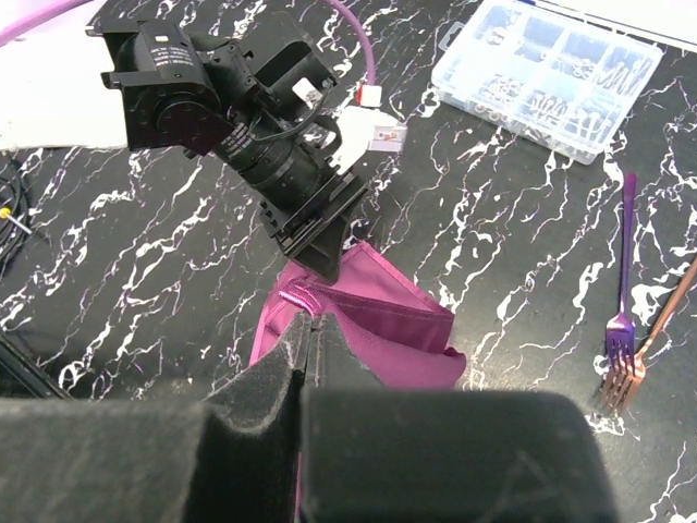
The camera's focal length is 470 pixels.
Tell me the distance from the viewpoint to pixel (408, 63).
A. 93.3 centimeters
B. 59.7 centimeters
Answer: B
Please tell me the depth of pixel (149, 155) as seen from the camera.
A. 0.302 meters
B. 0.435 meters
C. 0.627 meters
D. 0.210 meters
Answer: C
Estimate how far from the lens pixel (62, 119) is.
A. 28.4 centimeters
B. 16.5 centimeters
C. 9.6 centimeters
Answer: A
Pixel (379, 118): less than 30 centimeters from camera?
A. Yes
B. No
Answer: B
